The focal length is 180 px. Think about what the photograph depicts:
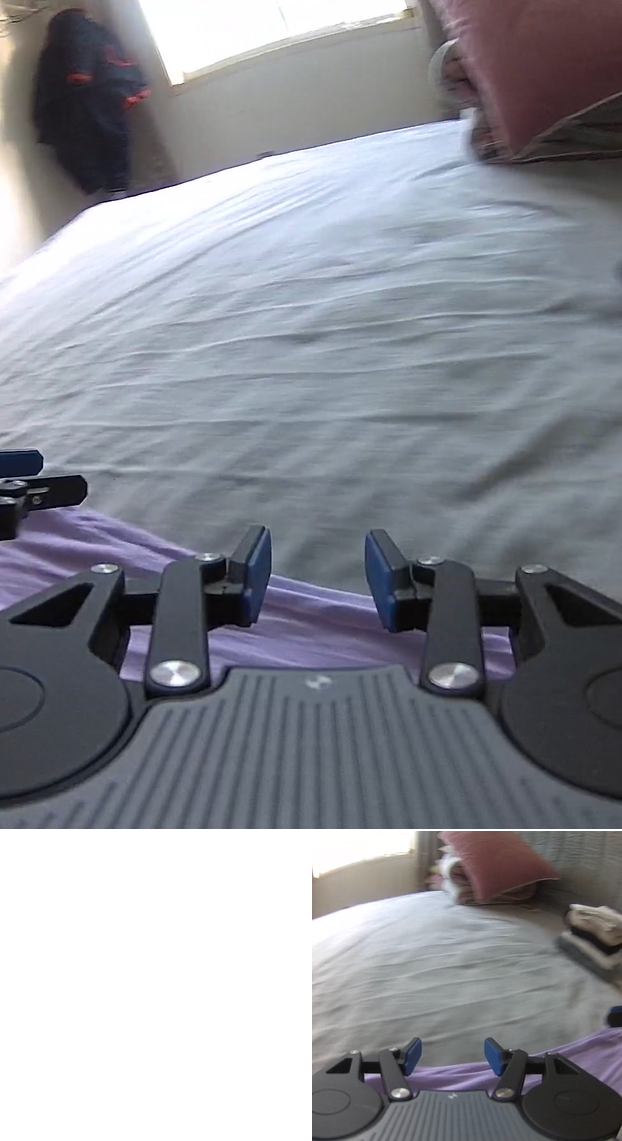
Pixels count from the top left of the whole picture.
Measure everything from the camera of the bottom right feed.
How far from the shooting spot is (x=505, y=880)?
69.2 centimetres

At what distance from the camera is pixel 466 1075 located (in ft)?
0.625

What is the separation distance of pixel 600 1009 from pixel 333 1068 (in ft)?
1.367

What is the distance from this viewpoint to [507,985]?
33.9cm

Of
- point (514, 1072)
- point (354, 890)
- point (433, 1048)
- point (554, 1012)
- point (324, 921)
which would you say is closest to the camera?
point (514, 1072)

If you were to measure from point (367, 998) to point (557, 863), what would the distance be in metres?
1.150

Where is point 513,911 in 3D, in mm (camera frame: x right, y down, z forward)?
(235, -369, 807)

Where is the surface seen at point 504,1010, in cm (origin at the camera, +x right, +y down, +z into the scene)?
(6.0, 3.9, 28.2)

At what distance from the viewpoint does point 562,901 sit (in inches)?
31.42

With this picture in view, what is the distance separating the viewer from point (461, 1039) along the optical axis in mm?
236

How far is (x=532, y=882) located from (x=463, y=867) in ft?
1.175

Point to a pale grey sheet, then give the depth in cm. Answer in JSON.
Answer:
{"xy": [418, 964], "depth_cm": 38.8}

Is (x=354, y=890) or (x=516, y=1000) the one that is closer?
(x=516, y=1000)

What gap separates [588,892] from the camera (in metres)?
0.624

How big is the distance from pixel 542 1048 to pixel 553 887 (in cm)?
96.7

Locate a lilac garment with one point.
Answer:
(573,1060)

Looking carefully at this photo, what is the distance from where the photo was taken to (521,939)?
1.713 ft

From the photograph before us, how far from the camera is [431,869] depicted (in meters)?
1.844

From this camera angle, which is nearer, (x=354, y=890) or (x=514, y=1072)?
(x=514, y=1072)
